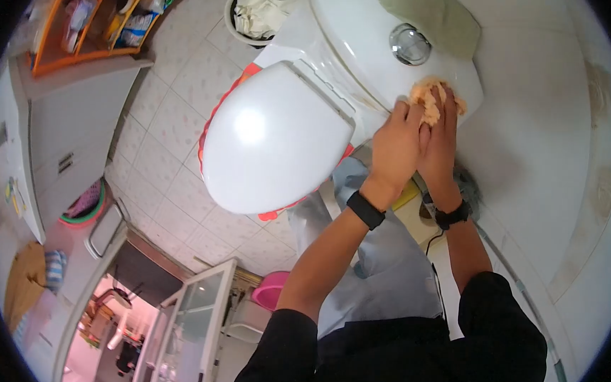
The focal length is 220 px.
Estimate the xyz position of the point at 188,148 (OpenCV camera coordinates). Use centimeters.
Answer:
(-62.0, -22.2, 102.2)

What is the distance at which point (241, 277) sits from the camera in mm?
1562

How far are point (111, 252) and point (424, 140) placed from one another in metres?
2.56

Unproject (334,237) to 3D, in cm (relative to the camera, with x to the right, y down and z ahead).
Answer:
(4.0, 6.3, 29.3)

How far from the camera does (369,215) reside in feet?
0.97

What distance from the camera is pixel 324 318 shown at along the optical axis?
0.47m

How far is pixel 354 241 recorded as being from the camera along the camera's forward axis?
29.6 centimetres

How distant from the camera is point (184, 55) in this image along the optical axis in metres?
0.77

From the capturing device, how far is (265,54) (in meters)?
0.47

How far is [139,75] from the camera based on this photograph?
2.525 feet

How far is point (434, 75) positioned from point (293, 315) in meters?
0.41

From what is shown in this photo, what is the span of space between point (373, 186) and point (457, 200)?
0.16 meters

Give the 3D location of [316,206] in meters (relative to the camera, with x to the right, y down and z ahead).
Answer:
(0.043, 0.064, 0.880)

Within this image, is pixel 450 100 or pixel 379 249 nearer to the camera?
pixel 450 100

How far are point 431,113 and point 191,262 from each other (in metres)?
1.88

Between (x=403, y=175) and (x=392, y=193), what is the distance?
0.03 m

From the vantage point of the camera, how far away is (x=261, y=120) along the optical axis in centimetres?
52.2

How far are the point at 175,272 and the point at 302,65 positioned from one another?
1.90m

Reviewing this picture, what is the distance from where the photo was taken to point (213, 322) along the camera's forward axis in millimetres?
1022
